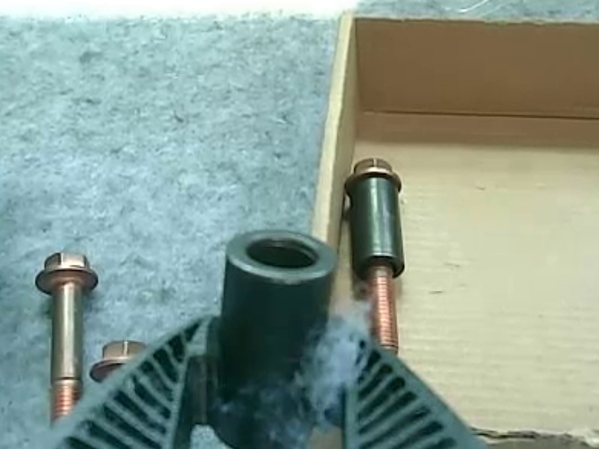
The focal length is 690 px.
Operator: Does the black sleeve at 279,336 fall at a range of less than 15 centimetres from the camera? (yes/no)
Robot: yes
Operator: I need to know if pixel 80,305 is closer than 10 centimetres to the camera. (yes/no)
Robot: no
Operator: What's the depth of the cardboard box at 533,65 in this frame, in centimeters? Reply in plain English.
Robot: Roughly 26.3 centimetres from the viewpoint.
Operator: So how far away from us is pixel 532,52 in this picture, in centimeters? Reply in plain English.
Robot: 25.9 centimetres from the camera.
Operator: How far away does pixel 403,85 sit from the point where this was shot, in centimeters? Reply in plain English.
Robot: The camera is 27.8 centimetres from pixel 403,85.
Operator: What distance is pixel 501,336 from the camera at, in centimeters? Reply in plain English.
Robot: 22.9 centimetres from the camera.
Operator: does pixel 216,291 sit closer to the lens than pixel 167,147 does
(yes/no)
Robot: yes
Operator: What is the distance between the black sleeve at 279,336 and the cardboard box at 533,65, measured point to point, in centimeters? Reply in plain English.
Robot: That's roughly 19.8 centimetres.
